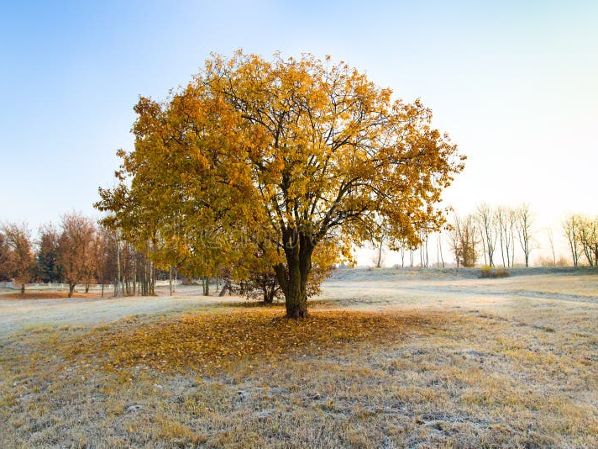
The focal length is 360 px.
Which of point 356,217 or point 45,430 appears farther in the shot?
point 356,217

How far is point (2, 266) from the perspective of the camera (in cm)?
4085

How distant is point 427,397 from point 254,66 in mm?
11498

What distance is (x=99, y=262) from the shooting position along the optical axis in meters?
42.6

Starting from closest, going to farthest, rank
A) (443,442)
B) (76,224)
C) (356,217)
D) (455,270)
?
(443,442) < (356,217) < (76,224) < (455,270)

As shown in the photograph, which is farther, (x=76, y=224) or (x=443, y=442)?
(x=76, y=224)

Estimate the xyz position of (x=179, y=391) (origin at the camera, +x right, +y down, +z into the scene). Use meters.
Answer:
(-2.39, 3.32, 7.03)

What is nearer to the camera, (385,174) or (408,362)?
(408,362)

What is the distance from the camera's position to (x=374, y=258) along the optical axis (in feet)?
104

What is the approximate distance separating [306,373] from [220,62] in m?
11.2

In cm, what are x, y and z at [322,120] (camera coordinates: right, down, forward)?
(88, -389, 1340)

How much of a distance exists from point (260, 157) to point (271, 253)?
10.5ft

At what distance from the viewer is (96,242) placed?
4338cm

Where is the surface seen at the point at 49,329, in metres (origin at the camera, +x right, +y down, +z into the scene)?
(-10.46, 4.37, 14.52)

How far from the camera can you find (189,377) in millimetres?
7900

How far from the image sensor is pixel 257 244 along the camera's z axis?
40.6ft

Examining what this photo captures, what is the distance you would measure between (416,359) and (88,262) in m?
40.4

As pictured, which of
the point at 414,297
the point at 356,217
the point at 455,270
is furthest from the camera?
the point at 455,270

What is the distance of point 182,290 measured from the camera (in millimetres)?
52557

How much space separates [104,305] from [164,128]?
764 inches

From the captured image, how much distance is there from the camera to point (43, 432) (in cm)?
544

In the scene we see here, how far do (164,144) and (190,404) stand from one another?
24.6 feet

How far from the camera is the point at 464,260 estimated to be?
65.6 m
